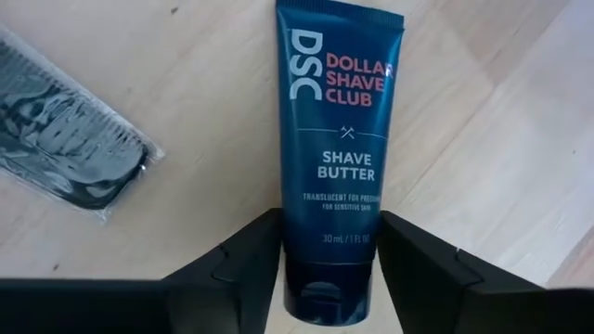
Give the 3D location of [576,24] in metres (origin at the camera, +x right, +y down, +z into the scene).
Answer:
(0.110, -0.058, 0.119)

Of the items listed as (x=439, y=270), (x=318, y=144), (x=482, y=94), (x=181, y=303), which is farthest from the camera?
(x=482, y=94)

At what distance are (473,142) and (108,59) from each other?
128mm

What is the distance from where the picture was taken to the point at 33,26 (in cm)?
7.8

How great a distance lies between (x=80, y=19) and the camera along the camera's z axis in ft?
0.263

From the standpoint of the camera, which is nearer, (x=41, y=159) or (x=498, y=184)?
(x=41, y=159)

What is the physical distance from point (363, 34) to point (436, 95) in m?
0.041

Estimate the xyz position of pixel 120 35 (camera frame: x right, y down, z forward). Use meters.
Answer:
(-0.050, -0.037, 0.083)

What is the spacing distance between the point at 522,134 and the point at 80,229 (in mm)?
163

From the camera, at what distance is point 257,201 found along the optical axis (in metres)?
0.100

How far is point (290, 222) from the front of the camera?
90 millimetres

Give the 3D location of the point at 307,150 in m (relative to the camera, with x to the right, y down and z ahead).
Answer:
(0.002, -0.006, 0.086)

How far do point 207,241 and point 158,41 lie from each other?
63mm

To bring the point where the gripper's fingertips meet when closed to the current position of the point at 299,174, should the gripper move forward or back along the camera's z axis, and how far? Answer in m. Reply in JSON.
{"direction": "back", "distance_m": 0.022}

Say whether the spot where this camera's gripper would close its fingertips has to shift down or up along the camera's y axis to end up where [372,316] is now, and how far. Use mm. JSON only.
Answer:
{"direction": "down", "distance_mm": 40}

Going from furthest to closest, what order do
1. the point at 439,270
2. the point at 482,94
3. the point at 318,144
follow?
the point at 482,94, the point at 318,144, the point at 439,270

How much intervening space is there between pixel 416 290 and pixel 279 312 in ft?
0.177

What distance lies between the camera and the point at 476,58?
0.111 metres

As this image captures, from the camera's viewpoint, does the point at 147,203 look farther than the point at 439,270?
Yes

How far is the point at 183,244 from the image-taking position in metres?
0.097

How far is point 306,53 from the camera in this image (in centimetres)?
8.4

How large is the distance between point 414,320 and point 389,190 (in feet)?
0.152

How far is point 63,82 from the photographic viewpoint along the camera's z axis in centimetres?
8.1

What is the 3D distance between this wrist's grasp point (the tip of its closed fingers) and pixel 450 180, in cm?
5.2

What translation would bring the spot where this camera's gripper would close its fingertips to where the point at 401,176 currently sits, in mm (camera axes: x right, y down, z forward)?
(28, -17, 2)

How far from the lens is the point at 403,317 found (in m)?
0.084

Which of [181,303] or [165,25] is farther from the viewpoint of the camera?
[165,25]
